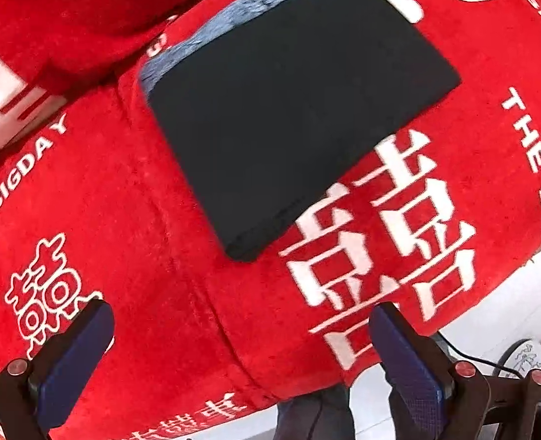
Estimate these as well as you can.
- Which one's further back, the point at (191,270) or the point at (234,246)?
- the point at (191,270)
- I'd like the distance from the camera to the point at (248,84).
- 25.0 centimetres
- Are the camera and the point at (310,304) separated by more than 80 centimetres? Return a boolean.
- false
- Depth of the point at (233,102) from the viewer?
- 25.1 centimetres
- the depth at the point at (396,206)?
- 30.0 centimetres
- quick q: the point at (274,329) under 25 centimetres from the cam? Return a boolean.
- false
